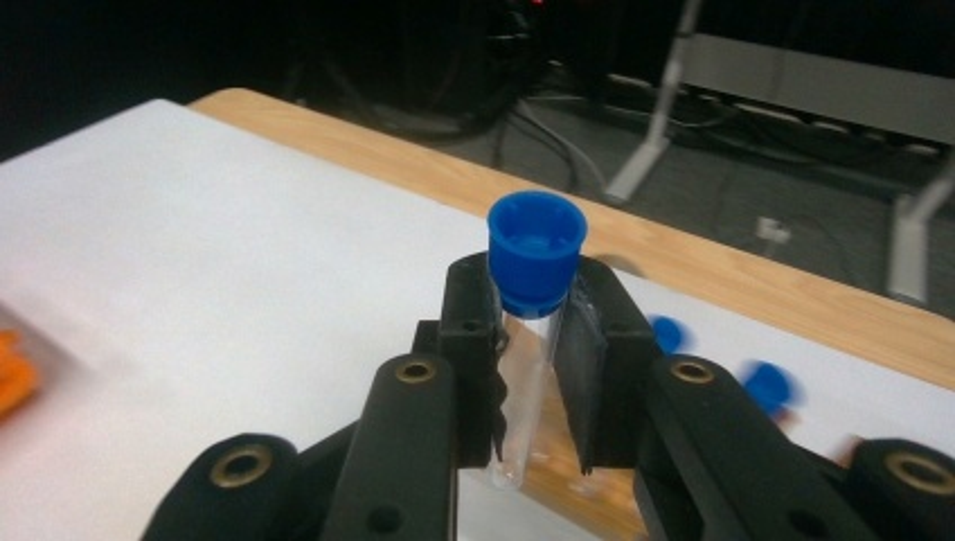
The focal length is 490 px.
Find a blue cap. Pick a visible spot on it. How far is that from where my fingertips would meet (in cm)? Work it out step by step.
Where the fingertips would meet: pixel (515, 298), depth ≈ 11.2 cm
Blue cap: pixel (537, 251), depth ≈ 7.5 cm
Forward = object depth − fingertip depth = 7.5 − 11.2 = -3.7 cm
Right of the fingertips ≈ 0.0 cm
Down from the fingertips ≈ -0.9 cm
Total distance = √(forward² + right² + down²) = √((-3.7)² + 0.0² + (-0.9)²) = 3.8 cm
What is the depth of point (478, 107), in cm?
174.3
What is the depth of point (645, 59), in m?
1.99
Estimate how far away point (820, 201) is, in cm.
150.7
